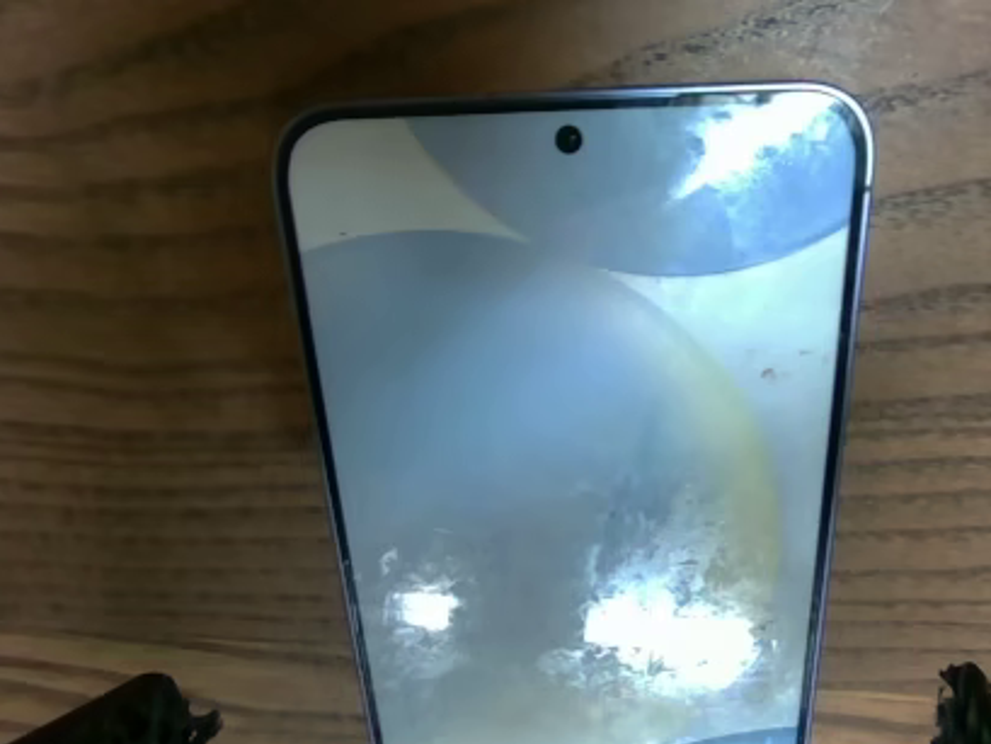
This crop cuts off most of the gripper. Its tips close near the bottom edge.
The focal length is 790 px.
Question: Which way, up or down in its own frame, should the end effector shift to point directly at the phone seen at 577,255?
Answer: up

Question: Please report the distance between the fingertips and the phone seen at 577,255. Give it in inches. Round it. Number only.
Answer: 2

